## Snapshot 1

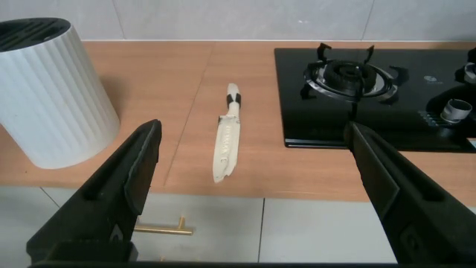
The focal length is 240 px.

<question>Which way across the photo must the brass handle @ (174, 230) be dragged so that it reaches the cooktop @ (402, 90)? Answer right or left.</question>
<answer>right</answer>
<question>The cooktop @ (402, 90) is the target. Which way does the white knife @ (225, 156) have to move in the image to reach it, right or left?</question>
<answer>right</answer>
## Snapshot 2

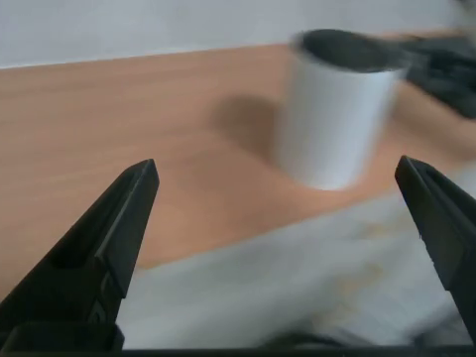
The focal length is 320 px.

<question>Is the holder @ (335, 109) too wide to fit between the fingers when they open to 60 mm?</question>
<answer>yes</answer>
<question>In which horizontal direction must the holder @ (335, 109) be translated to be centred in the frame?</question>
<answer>left</answer>
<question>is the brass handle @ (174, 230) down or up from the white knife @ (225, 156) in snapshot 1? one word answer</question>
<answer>down</answer>
